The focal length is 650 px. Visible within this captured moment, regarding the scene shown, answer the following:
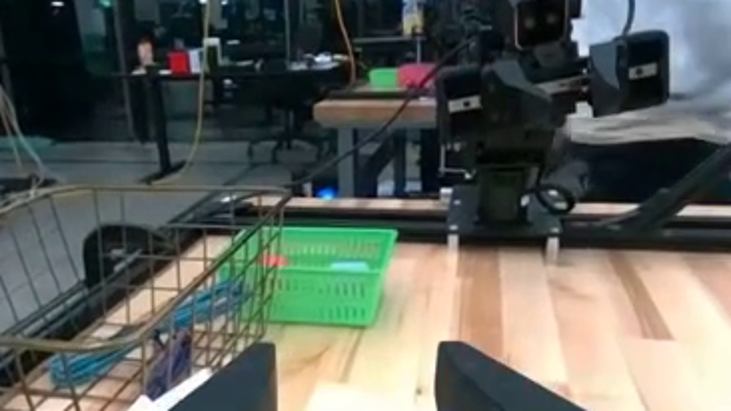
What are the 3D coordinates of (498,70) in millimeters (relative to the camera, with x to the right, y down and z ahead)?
(107, -109, 553)

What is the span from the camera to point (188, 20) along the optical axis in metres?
4.124

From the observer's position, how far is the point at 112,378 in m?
0.463

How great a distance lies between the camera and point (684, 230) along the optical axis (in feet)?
2.411

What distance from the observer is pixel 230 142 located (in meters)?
4.245

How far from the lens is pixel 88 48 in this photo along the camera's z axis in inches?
168.08

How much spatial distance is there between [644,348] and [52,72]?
4.582m

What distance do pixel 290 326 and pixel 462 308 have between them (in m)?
0.157

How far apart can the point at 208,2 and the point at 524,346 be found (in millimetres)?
3897

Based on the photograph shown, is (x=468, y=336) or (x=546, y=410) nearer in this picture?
(x=546, y=410)

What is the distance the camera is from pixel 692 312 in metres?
0.579

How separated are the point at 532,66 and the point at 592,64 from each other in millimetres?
49

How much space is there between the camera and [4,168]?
4.218 metres

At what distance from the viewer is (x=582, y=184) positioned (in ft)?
2.544

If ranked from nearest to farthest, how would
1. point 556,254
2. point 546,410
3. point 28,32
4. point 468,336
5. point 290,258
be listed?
point 546,410, point 468,336, point 290,258, point 556,254, point 28,32

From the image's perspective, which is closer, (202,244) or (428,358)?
(428,358)

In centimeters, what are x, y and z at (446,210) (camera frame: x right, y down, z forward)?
(9.9, 0.8, 83.2)

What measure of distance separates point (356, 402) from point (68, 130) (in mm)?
4523

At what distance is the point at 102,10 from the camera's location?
420.8 cm

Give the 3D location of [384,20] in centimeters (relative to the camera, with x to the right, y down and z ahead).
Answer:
(9.0, -99.3, 361.9)

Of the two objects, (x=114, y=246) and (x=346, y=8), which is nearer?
(x=114, y=246)

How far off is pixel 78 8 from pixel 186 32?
775mm

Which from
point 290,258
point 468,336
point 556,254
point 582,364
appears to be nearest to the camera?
point 582,364
